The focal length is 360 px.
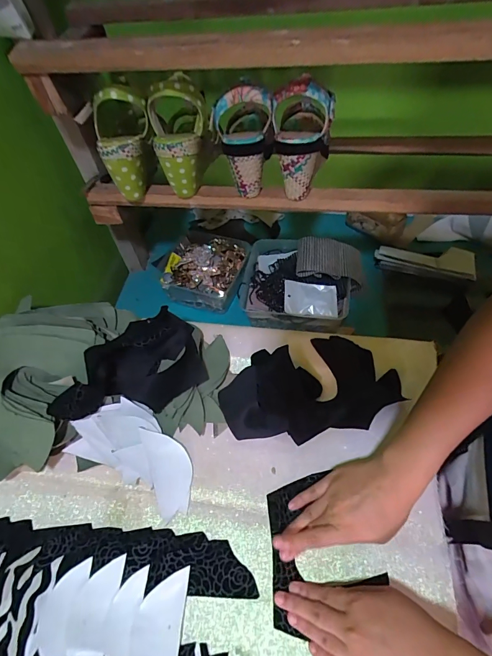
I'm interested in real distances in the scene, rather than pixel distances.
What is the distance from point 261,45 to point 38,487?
0.57 metres

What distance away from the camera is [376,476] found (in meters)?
0.36

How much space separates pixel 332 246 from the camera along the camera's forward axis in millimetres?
699

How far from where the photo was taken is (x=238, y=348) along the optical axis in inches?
20.52

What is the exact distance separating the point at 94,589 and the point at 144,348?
0.27m

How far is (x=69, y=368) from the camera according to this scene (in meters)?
0.47

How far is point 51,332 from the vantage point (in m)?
0.48

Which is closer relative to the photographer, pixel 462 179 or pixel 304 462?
pixel 304 462

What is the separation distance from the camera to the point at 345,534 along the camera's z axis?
35.5 cm

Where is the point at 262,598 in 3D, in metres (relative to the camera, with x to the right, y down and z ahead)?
(0.017, 0.275, 0.364)

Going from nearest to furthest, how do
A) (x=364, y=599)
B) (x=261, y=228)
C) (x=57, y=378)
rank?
1. (x=364, y=599)
2. (x=57, y=378)
3. (x=261, y=228)

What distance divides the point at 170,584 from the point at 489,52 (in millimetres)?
632

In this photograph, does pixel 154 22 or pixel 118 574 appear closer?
pixel 118 574

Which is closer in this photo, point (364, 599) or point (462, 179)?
point (364, 599)

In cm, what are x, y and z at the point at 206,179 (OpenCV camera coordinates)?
(-8.4, -31.6, 76.3)

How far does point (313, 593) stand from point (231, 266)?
0.54m

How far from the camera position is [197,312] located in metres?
0.74

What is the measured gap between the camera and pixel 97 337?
1.594 feet

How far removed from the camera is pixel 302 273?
0.67m

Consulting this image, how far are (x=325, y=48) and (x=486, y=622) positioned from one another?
0.63 m

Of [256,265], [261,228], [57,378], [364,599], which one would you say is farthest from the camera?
[261,228]

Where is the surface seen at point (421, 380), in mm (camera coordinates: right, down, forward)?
(238, 71, 486)

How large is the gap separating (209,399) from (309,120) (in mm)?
506
